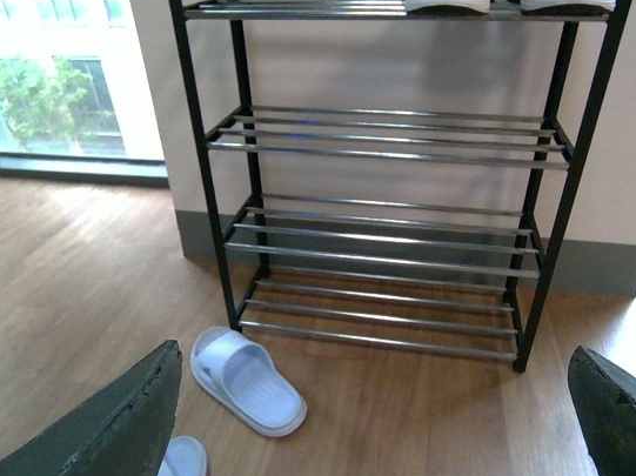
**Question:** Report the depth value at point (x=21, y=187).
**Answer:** Seen from the camera, point (x=21, y=187) lies at a depth of 1430 mm.

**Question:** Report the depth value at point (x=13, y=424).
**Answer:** Seen from the camera, point (x=13, y=424) lies at a depth of 723 mm.

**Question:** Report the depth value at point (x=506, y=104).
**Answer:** Seen from the camera, point (x=506, y=104) lies at a depth of 717 mm.

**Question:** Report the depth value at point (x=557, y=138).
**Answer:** Seen from the camera, point (x=557, y=138) lies at a depth of 616 mm.

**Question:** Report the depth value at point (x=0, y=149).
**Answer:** Seen from the camera, point (x=0, y=149) lies at a depth of 1541 mm.

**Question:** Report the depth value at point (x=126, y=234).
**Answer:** Seen from the camera, point (x=126, y=234) lies at a depth of 1184 mm.

